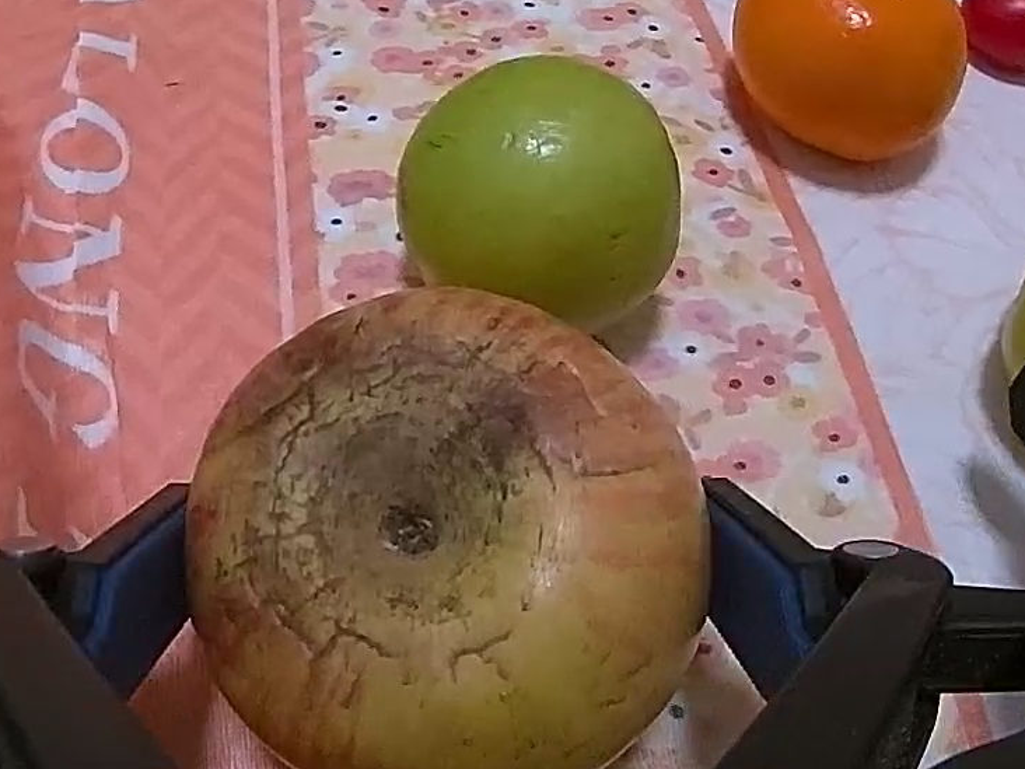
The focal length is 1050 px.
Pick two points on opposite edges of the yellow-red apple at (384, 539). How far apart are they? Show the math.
Real span ≈ 6.3 cm
Edge pixels: (188, 539), (709, 539)
Apparent span = 709 - 188 = 521 px
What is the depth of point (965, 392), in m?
0.201
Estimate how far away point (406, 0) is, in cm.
26.6
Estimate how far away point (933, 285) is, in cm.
21.8
